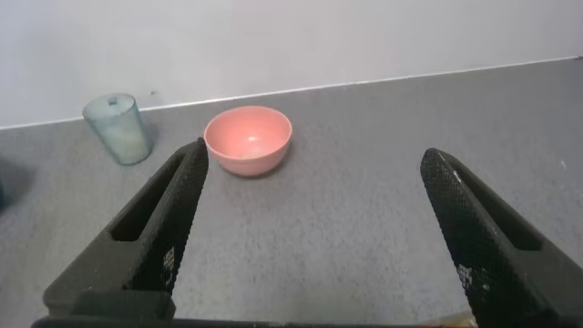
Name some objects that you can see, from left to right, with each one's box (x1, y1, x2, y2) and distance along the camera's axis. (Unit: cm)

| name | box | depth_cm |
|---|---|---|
| clear glass cup | [83, 94, 152, 165] | 47.9 |
| pink bowl | [204, 106, 292, 176] | 56.8 |

